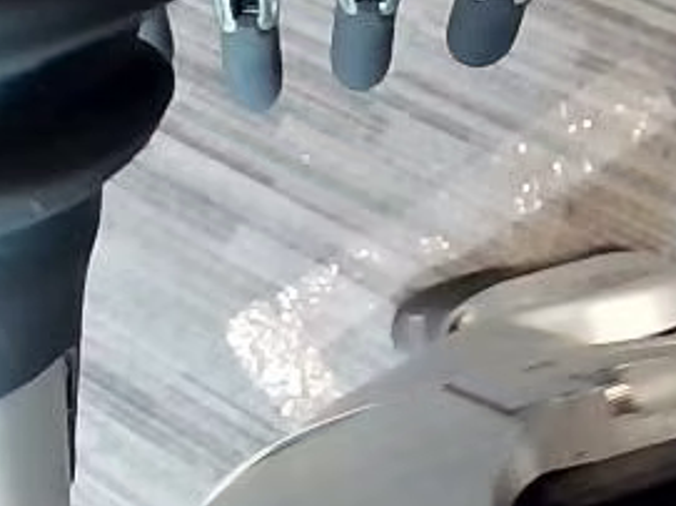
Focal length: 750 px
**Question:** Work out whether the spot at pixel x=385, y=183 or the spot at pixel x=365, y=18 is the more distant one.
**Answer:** spot at pixel x=385, y=183

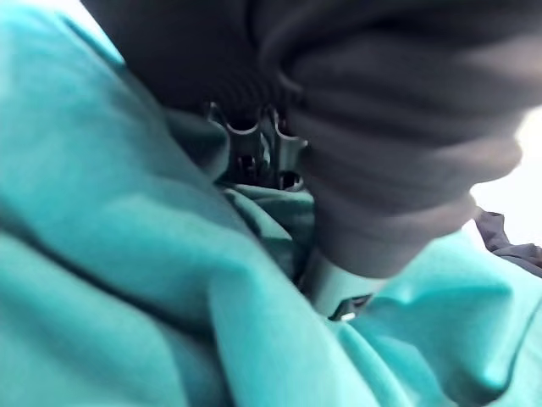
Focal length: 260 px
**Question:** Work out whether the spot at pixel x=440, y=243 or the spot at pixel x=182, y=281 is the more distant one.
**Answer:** spot at pixel x=440, y=243

